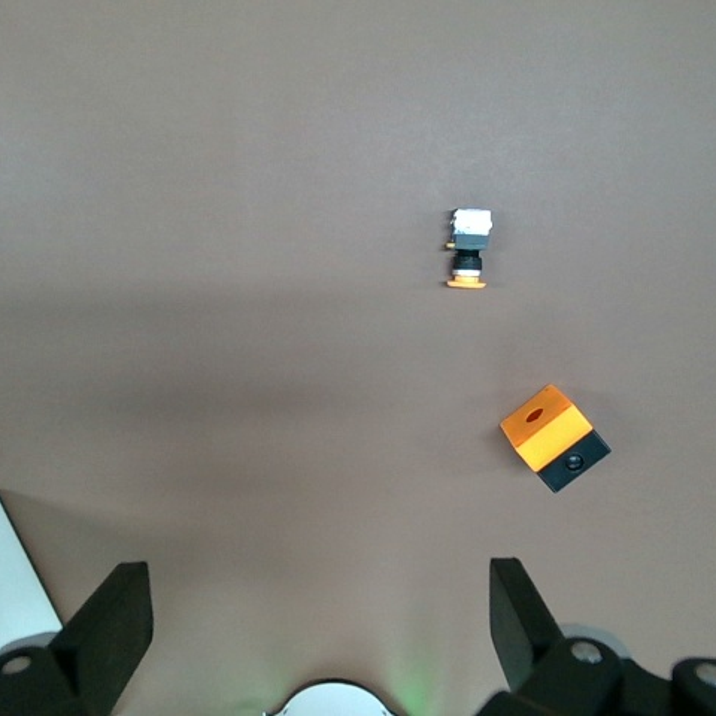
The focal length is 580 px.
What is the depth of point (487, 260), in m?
0.60
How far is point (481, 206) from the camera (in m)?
0.58
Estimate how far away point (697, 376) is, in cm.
61.9
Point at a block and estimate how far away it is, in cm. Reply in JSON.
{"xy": [552, 436], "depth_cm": 56.1}
